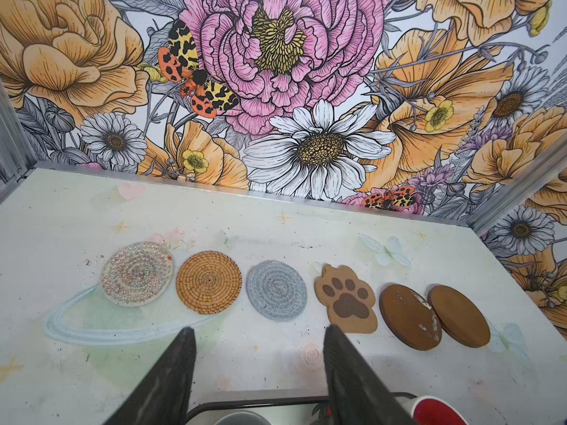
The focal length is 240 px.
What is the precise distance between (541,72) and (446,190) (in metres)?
0.282

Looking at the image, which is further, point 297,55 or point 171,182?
point 171,182

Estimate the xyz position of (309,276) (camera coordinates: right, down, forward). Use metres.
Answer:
(0.047, 0.114, 0.470)

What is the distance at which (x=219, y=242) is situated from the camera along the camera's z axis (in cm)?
45.8

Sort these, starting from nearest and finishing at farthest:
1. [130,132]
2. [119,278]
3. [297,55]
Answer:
[119,278], [297,55], [130,132]

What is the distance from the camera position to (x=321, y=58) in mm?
432

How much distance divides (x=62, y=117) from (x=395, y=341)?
737 millimetres

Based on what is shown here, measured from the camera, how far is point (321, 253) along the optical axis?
51.7cm

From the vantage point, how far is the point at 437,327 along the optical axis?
18.30 inches

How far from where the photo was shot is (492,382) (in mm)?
440

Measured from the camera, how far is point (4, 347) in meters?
0.262

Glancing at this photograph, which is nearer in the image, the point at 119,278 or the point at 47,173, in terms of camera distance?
the point at 119,278

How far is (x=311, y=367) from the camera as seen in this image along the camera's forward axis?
0.363 m

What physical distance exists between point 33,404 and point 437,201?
898 millimetres

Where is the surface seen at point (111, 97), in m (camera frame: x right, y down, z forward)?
(-0.331, -0.206, 0.420)

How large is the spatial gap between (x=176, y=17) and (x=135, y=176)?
32.1 cm

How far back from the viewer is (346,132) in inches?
21.18

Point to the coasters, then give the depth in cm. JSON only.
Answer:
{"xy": [276, 290], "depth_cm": 42.0}
